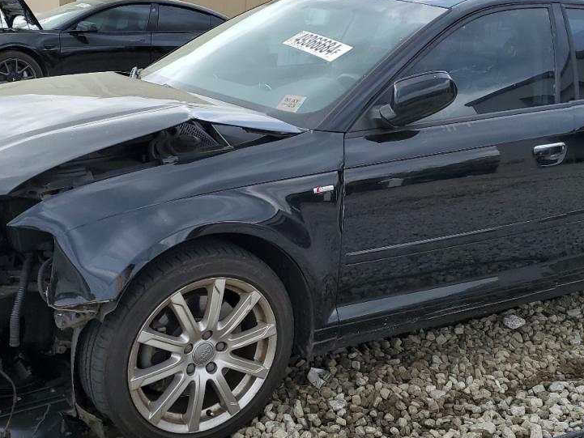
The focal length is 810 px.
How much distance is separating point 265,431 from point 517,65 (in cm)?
194

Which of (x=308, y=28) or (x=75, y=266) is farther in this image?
(x=308, y=28)

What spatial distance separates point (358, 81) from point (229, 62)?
0.81m

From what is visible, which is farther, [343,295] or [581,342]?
[581,342]

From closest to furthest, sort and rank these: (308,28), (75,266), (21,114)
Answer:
(75,266) → (21,114) → (308,28)

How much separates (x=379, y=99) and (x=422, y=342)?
137 centimetres

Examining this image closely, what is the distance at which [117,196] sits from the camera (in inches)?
105

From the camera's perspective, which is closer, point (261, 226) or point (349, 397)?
point (261, 226)

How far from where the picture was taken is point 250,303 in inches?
115

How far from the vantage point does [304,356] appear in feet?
10.6

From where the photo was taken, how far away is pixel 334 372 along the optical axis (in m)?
3.61

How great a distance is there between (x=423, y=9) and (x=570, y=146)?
92 centimetres

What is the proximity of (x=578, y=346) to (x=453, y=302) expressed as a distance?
39.5 inches

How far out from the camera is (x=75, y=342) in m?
2.75

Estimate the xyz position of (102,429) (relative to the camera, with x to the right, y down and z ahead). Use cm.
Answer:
(-67, 75, 290)

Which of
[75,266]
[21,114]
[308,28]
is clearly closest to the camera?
[75,266]

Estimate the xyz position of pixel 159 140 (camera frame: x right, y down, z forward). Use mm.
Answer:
(-459, -272, 2825)

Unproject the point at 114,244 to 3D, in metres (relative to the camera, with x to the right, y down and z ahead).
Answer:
(-0.56, 0.08, 2.59)

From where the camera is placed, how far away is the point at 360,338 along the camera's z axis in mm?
3276

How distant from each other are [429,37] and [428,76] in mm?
355

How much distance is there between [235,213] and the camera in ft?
9.18

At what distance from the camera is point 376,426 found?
322 cm

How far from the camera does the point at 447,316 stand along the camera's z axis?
349 cm
